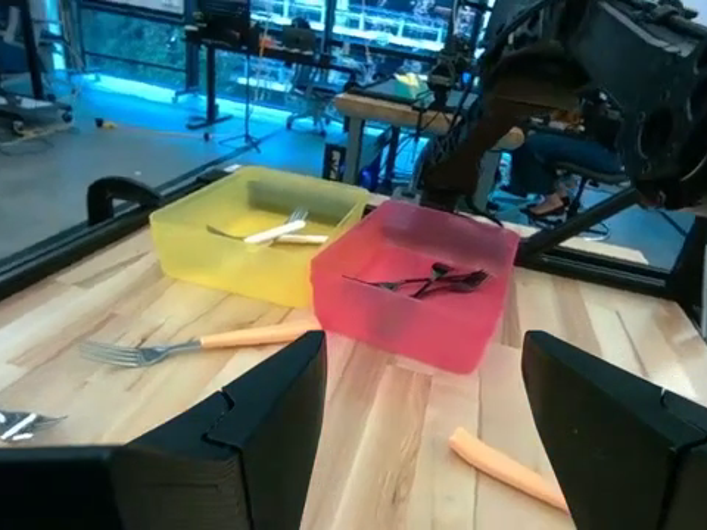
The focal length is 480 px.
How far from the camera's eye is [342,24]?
391.2 cm

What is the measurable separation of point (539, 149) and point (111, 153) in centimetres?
279.1

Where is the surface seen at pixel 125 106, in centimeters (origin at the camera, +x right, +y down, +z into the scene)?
(-203.1, -141.7, 438.0)

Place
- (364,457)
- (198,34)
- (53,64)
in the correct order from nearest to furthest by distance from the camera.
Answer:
(364,457) → (198,34) → (53,64)

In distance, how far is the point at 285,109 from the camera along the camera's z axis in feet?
14.264

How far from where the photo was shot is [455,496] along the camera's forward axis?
32.0 centimetres

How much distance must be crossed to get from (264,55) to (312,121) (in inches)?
30.01

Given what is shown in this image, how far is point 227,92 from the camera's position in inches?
173.70

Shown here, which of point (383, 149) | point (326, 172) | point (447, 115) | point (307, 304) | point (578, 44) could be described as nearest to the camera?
point (578, 44)

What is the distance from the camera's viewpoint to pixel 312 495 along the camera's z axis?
0.310m

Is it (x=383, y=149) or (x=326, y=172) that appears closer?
(x=326, y=172)

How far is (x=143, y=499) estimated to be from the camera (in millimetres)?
40

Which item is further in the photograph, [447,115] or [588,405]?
[447,115]

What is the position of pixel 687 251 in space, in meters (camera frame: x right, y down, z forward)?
(0.458, -0.019, 0.623)

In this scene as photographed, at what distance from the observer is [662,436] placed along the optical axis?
5.9 cm

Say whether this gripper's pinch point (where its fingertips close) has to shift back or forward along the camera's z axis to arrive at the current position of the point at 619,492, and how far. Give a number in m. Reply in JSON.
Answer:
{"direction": "back", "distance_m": 0.041}

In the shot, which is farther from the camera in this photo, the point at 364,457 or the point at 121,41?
the point at 121,41

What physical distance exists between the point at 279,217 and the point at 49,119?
3.650 meters

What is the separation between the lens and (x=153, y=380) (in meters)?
0.386

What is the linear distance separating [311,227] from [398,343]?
288 millimetres

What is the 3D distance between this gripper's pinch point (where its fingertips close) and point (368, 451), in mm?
266

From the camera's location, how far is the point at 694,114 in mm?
161

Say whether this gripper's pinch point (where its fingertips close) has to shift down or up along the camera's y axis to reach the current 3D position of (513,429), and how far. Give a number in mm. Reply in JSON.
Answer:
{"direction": "down", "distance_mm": 116}

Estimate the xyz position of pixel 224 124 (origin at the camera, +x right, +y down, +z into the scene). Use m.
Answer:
(-1.140, -1.251, 4.319)

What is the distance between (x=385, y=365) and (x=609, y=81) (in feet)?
0.957

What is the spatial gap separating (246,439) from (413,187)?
65.8 centimetres

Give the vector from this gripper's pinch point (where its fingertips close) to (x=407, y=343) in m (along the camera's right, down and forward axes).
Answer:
(0.034, 0.054, 0.338)
